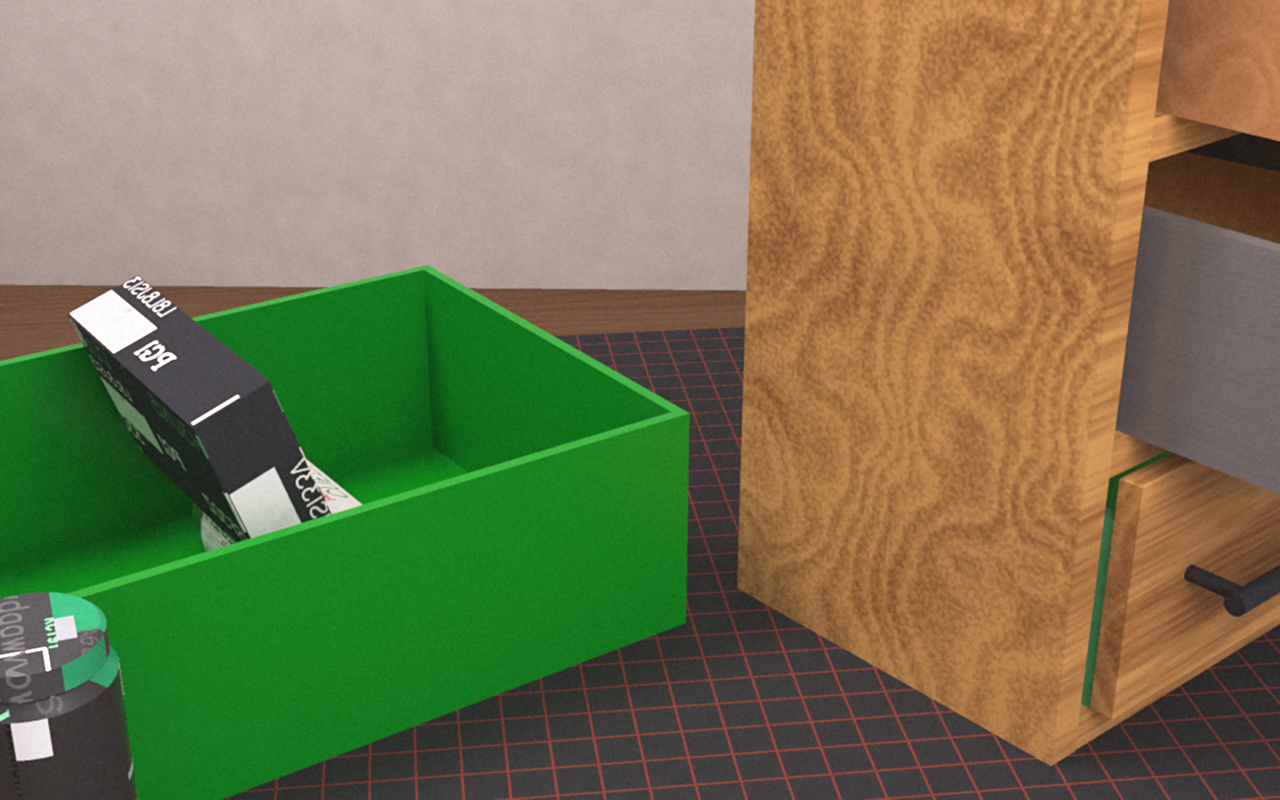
Query: How much distance separates the camera from the box at pixel (199,412)? In centimeters, please. Answer in JSON.
Result: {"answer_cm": 80.8}
Query: For this image, determine the depth of the surface at (303,444). In centimeters, please. Answer in JSON.
Result: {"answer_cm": 105.6}
Query: Which of the surface at (523,559) and the surface at (527,352) is at the front, depth-wise? Answer in JSON.
Result: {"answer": "surface at (523,559)"}
Query: Is it more than 53 centimeters from the camera to the surface at (1058,185)? Answer in JSON.
Result: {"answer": true}
Query: What's the distance to the surface at (913,449) from the camera position? In centimeters, please. Answer in JSON.
Result: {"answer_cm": 83.1}
Query: Of the surface at (731,515) and the surface at (356,715), which sits deeper in the scene? Answer in JSON.
Result: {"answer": "surface at (731,515)"}
